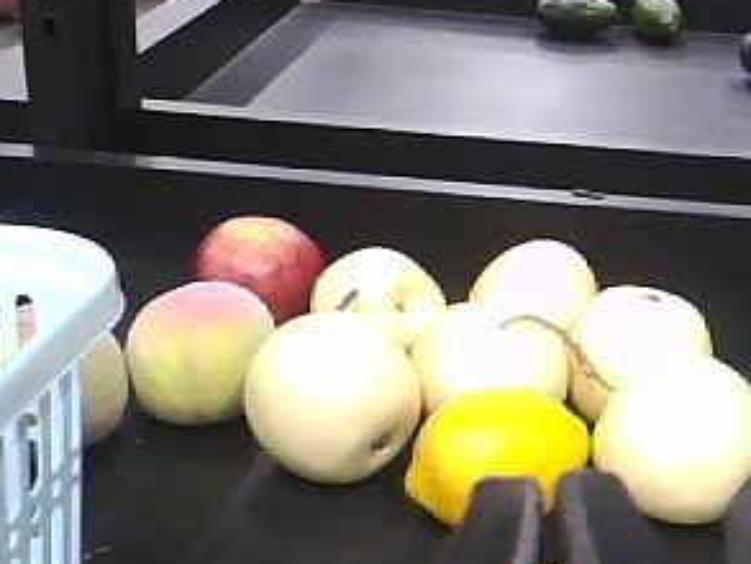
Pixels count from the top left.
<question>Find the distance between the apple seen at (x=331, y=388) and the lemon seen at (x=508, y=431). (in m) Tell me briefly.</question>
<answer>Close to 0.088 metres.</answer>
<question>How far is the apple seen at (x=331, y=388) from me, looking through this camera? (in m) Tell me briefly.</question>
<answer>The camera is 0.602 metres from the apple seen at (x=331, y=388).</answer>
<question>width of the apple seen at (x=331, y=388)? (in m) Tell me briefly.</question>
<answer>About 0.084 metres.</answer>
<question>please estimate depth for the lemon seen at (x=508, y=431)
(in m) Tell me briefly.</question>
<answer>Somewhere near 0.586 metres.</answer>
